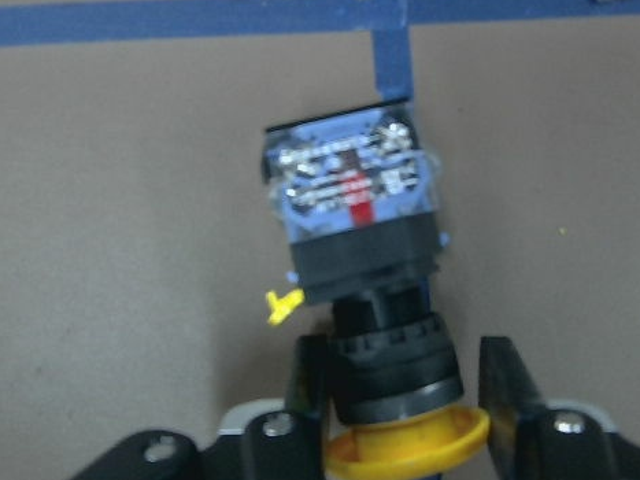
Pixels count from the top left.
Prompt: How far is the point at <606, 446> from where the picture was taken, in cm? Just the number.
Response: 9.9

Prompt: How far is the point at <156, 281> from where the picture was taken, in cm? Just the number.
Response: 16.3

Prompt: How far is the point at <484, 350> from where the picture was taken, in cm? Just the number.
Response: 14.6

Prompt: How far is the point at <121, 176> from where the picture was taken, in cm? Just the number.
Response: 16.2

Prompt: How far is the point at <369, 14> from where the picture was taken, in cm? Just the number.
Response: 16.5

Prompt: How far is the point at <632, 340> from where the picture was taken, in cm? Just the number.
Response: 16.8

